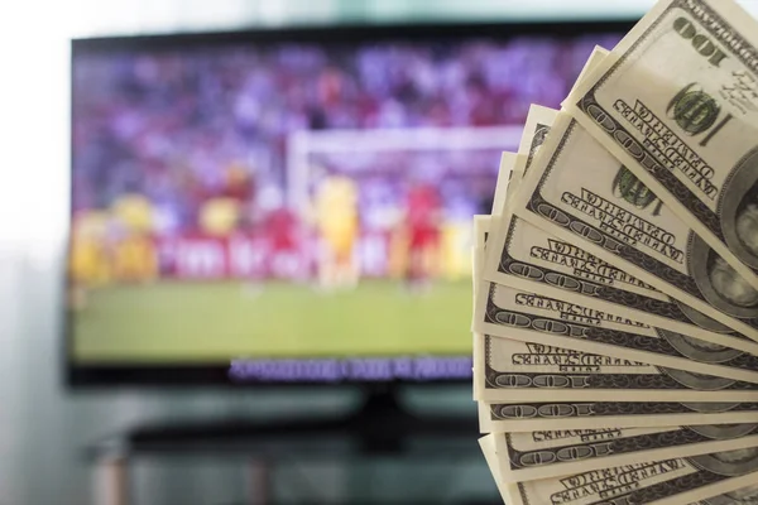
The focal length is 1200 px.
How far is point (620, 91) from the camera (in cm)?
40.7
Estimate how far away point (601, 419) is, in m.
0.412
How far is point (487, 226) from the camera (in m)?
0.419
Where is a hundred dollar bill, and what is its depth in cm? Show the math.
Location: (504, 181)
Edge pixels: (495, 213), (511, 153)
Size in pixels = √((511 − 495)² + (213 − 153)²) = 62 px
True size ≈ 2.2 cm
Depth = focal length × true size / size in pixels = 1200 × 2.2 / 62 = 42.6 cm
